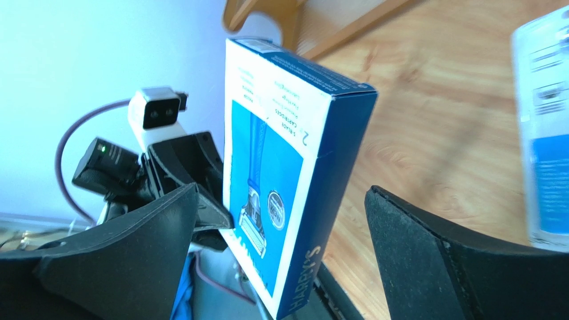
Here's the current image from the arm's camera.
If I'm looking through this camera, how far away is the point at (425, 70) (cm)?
34.0 cm
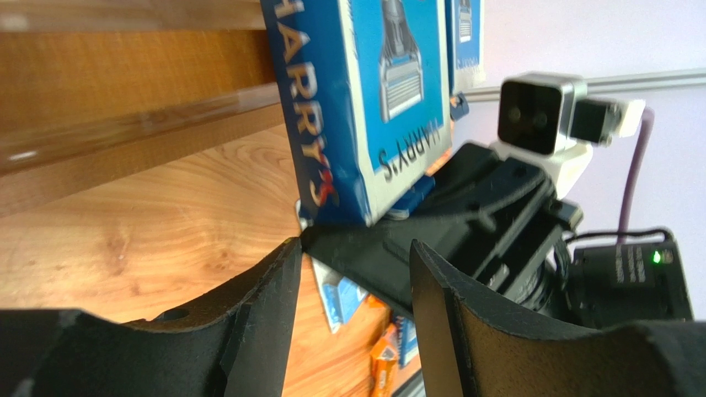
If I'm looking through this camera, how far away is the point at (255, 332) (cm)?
8.1 cm
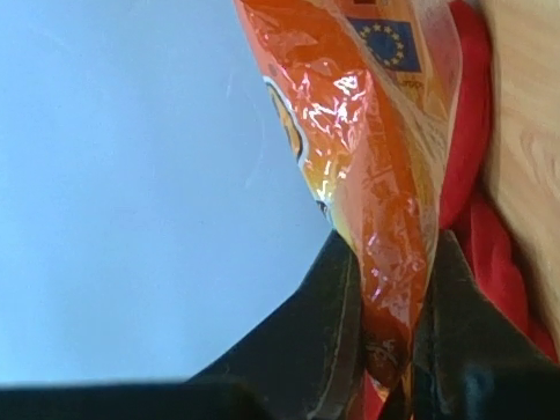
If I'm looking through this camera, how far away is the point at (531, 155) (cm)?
31.2 cm
